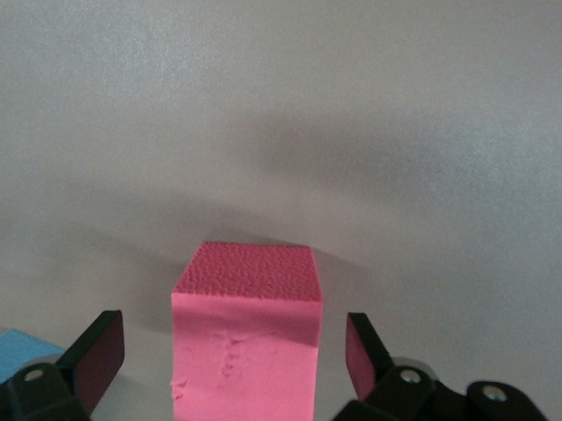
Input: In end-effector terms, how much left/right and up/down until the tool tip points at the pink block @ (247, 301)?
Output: right 6 millimeters, up 21 millimeters
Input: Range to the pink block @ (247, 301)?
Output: 147 millimeters
